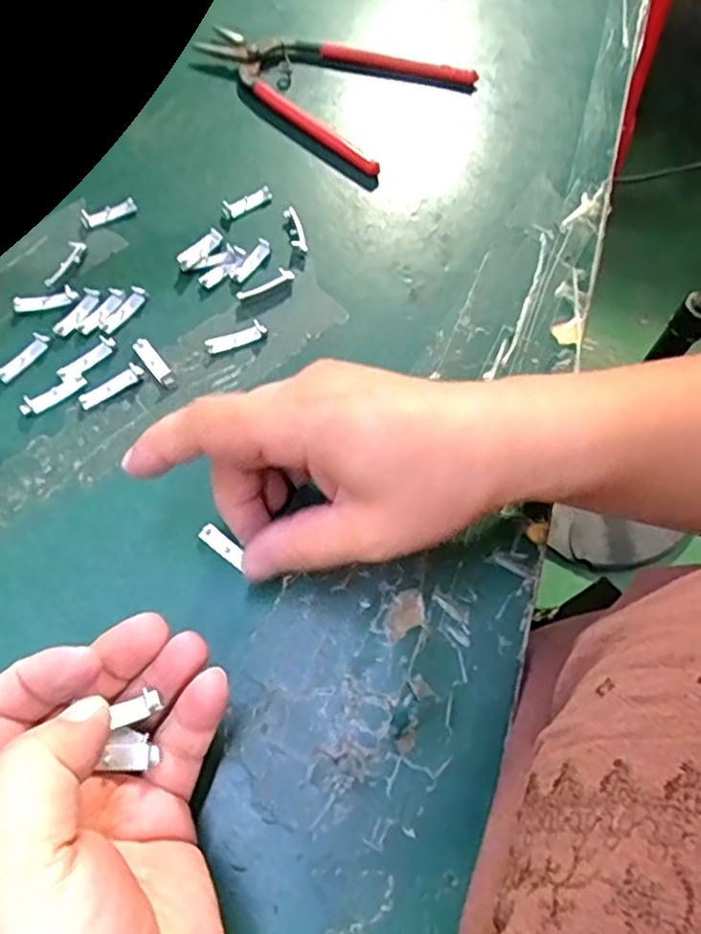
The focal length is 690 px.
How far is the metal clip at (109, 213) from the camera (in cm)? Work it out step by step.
Opposite edges: (81, 221), (137, 206)
Real span parallel to the image plane ≈ 3.0 cm
Span in the image = √((137 − 81)² + (221 − 206)²) = 58 px
Depth = focal length × real span ÷ span in the image = 690 × 3.0 ÷ 58 = 35.7 cm
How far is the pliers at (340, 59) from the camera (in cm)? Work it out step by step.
Opposite edges: (213, 31), (476, 83)
Real span parallel to the image plane ≈ 16.0 cm
Span in the image = √((476 − 213)² + (83 − 31)²) = 268 px
Depth = focal length × real span ÷ span in the image = 690 × 16.0 ÷ 268 = 41.2 cm
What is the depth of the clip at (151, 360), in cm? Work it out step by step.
Opposite edges: (135, 341), (172, 386)
Real span parallel to the image plane ≈ 2.7 cm
Span in the image = √((172 − 135)² + (386 − 341)²) = 58 px
Depth = focal length × real span ÷ span in the image = 690 × 2.7 ÷ 58 = 32.1 cm
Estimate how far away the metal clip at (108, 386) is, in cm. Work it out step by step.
Opposite edges: (81, 408), (142, 368)
Real span parallel to the image plane ≈ 3.3 cm
Span in the image = √((142 − 81)² + (408 − 368)²) = 73 px
Depth = focal length × real span ÷ span in the image = 690 × 3.3 ÷ 73 = 31.2 cm
